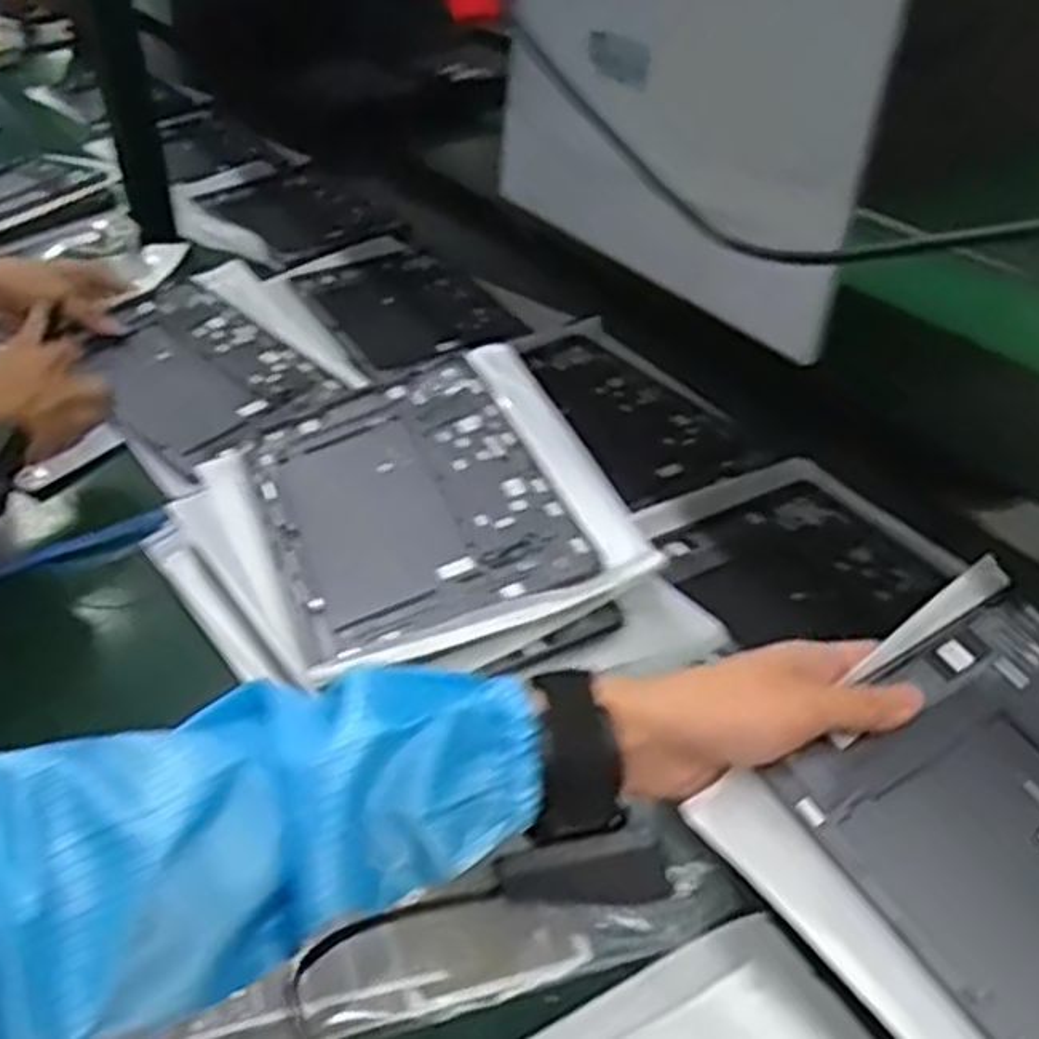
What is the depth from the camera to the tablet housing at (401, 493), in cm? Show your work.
Opposite edges: (283, 590), (554, 486)
Physical span across the view ≈ 18.2 cm
Apparent span = sqrt((554 - 283)^2 + (590 - 486)^2) = 290 px
Focal length ≈ 1100 px
Depth = focal length * physical span / apparent span = 1100 * 18.2 / 290 = 69.0 cm
